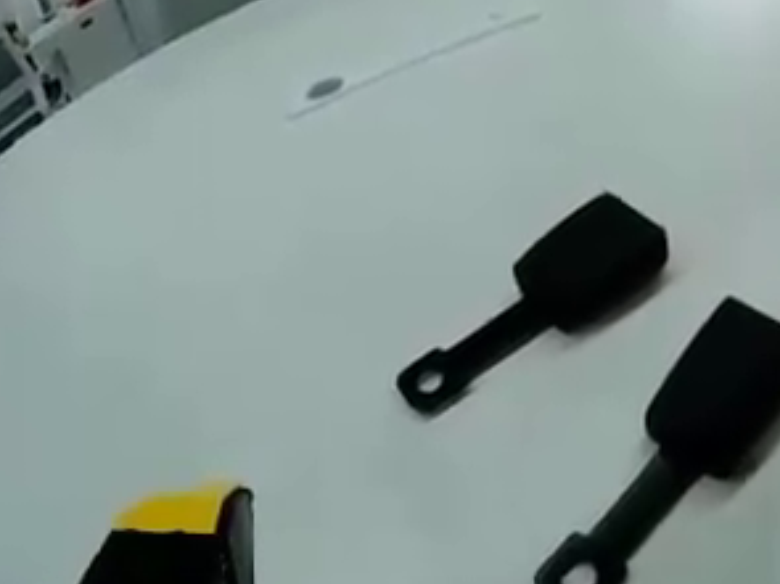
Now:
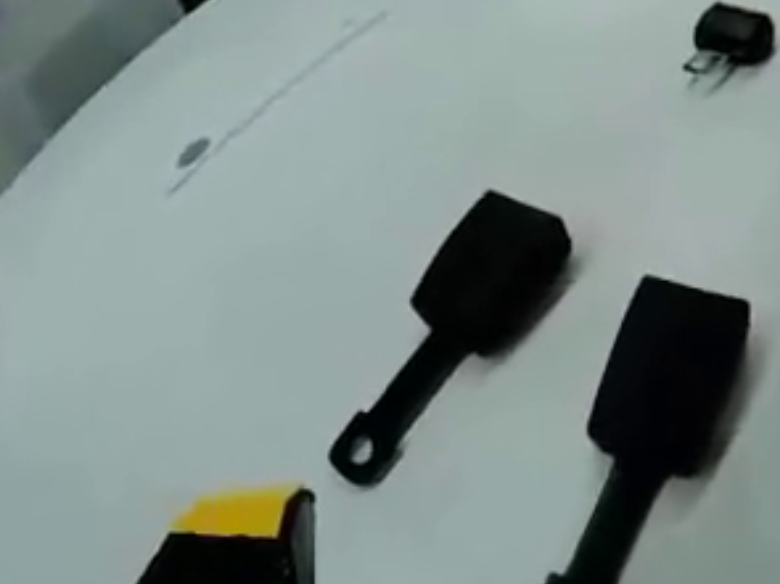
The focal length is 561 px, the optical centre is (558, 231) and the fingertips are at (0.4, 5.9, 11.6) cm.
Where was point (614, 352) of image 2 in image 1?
[684, 356]
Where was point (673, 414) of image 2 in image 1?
[722, 421]
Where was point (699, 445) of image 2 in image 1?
[739, 453]
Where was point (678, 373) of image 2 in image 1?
[735, 387]
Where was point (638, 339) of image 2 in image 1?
[708, 349]
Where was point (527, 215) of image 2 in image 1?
[637, 221]
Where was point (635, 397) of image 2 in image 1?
[692, 398]
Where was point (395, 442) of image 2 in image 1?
[464, 383]
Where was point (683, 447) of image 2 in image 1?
[724, 452]
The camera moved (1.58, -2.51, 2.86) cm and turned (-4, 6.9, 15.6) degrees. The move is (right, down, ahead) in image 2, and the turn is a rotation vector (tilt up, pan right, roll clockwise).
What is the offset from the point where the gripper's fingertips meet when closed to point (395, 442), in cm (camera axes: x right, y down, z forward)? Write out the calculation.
Same point in image 1: (464, 383)
Lens distortion: too large to triangulate
Depth by eye ≈ 23.5 cm
Right of the camera ≈ -7.4 cm
Down from the camera ≈ 9.6 cm
Offset = (right, down, depth) − fingertips = (-7.4, 9.6, 23.5) − (0.4, 5.9, 11.6) = (-7.8, 3.7, 11.9) cm
Between the fingers? no
